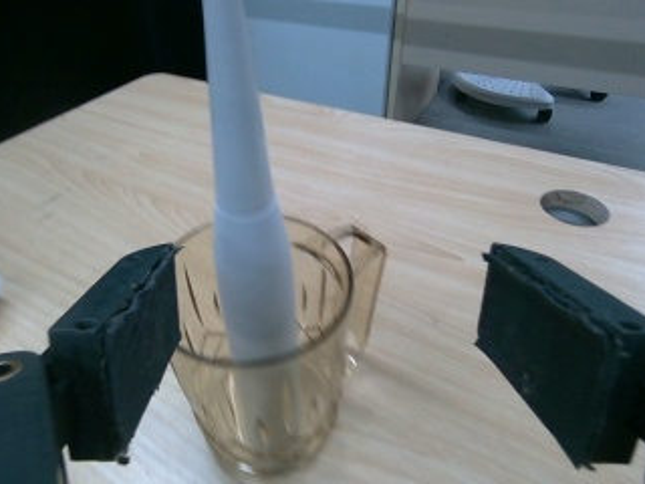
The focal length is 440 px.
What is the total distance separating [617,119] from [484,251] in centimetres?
173.8

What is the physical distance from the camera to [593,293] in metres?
0.076

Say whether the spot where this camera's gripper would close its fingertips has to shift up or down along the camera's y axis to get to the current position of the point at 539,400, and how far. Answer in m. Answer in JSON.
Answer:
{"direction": "down", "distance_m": 0.022}

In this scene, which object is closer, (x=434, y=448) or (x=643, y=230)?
(x=434, y=448)

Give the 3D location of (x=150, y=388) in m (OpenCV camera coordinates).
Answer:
(-0.032, 0.027, 0.079)

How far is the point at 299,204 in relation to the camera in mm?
367

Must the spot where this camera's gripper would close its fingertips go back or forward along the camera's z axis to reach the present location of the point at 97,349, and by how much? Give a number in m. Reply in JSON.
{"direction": "back", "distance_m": 0.051}

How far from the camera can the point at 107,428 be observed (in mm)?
65

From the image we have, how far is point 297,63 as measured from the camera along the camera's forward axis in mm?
1485

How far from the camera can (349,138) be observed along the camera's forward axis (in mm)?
457

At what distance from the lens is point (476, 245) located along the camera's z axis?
33.0 cm

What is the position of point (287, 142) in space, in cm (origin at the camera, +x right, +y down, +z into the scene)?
(-3.7, -10.3, 45.1)

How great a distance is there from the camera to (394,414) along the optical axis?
0.229 meters

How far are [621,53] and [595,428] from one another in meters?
1.358

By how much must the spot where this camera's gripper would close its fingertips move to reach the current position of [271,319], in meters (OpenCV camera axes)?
(-0.017, 0.019, 0.028)

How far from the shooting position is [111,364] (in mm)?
64

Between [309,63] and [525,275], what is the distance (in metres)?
1.510

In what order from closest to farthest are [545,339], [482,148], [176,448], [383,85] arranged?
[545,339] < [176,448] < [482,148] < [383,85]

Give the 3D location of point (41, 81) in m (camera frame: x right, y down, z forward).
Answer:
(-0.788, -0.450, 1.166)

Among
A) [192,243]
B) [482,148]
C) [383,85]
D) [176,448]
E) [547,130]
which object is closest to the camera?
[192,243]

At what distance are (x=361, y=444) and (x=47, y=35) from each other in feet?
4.534

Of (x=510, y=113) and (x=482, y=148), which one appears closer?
(x=482, y=148)

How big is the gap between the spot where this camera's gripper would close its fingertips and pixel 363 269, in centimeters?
9.4

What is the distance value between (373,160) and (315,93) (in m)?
1.190

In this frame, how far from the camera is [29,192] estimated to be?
385mm

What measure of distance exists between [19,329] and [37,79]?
1.185 metres

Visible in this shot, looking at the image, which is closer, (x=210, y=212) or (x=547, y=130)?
(x=210, y=212)
